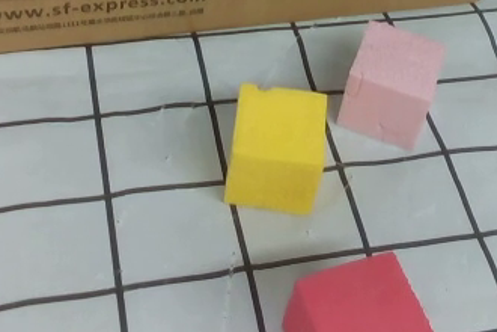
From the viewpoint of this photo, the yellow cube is 14 inches away.
